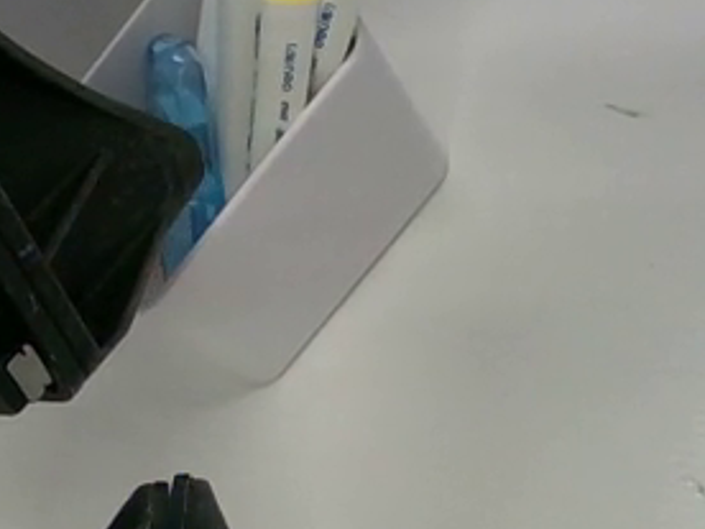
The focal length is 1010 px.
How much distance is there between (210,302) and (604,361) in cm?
10.3

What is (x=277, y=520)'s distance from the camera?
289mm

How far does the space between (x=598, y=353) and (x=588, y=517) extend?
0.141ft

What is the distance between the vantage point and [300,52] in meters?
0.243

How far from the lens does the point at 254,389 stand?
0.309 metres

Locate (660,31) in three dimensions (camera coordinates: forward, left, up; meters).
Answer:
(0.303, -0.084, 0.064)

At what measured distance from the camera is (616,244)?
28.4cm

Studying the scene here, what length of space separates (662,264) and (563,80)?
6.6 cm

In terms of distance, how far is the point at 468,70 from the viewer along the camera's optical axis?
324 millimetres

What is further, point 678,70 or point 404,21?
point 404,21

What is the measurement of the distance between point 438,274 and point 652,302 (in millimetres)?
59

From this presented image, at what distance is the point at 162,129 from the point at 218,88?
36mm

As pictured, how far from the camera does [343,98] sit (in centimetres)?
25.6

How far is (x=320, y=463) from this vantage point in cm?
29.1

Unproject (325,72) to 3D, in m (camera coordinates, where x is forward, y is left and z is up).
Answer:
(0.251, 0.007, 0.046)

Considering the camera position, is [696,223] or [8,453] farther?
[8,453]

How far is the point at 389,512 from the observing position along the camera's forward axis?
27.7 cm

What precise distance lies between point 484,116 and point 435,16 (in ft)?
0.140

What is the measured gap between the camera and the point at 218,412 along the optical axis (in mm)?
311

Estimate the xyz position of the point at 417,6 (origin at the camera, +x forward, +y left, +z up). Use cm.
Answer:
(34.1, -2.0, 8.2)

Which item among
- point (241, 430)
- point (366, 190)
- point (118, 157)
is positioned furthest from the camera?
point (241, 430)

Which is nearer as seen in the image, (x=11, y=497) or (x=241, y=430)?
(x=241, y=430)

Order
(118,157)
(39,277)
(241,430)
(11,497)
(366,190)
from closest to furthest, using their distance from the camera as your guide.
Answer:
1. (39,277)
2. (118,157)
3. (366,190)
4. (241,430)
5. (11,497)
